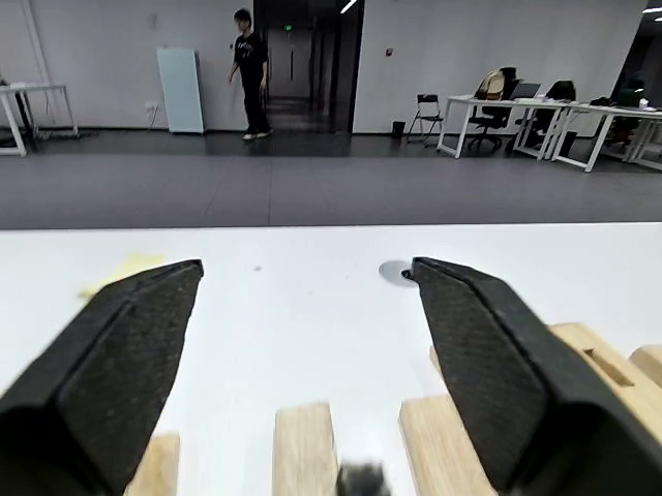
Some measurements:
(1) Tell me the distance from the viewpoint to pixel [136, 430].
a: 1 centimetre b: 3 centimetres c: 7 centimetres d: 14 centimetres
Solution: c
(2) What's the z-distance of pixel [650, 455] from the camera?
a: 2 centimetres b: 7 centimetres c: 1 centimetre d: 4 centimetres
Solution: d
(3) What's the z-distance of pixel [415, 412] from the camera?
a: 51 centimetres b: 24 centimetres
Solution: b
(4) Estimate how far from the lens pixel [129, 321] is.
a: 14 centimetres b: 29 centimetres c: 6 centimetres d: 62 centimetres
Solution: c
